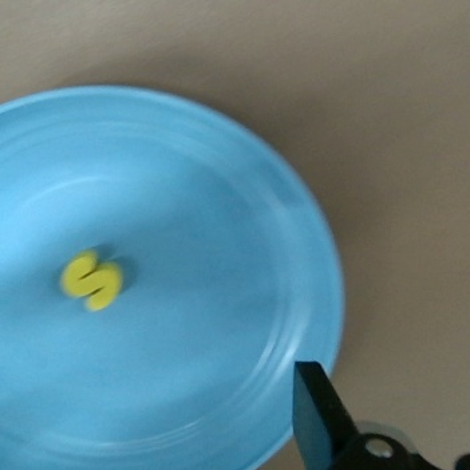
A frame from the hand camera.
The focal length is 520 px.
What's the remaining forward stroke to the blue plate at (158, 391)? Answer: Approx. 0.073 m.
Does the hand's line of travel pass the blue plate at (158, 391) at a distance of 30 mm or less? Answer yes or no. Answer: No.
